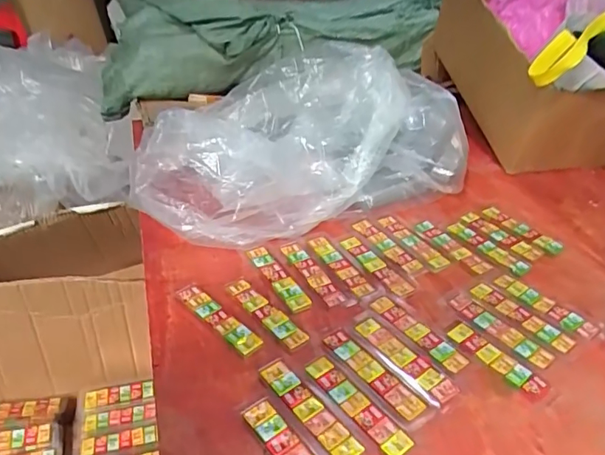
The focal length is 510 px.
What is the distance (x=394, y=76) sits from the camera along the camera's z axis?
0.721 m

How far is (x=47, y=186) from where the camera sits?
4.512ft

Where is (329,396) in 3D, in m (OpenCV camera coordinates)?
(0.025, 0.157, 0.470)

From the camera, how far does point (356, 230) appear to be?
0.688 meters

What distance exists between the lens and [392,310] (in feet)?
1.851

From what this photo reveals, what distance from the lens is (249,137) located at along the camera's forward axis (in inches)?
27.96

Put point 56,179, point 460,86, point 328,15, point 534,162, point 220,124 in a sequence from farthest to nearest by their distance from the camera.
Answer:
1. point 56,179
2. point 328,15
3. point 460,86
4. point 534,162
5. point 220,124

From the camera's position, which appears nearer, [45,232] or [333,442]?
[333,442]

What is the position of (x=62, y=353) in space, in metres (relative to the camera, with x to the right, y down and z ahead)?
(-0.361, 0.189, 0.761)

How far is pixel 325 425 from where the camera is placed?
444mm

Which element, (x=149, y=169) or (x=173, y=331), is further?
(x=149, y=169)

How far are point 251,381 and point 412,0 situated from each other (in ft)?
3.277

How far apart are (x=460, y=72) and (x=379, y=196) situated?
49.2cm

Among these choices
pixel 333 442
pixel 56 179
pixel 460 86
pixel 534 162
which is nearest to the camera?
pixel 333 442

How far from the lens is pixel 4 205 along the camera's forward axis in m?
1.381

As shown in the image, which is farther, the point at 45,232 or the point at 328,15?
the point at 328,15

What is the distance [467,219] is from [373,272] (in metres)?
0.197

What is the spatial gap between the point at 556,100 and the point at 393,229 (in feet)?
1.067

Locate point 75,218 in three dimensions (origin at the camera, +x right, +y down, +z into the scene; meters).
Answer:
(-0.483, -0.020, 1.079)

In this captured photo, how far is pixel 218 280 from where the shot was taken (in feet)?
1.992

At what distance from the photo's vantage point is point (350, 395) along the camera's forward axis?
47.2cm

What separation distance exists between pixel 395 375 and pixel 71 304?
475 millimetres

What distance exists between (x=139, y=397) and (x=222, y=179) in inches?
15.01
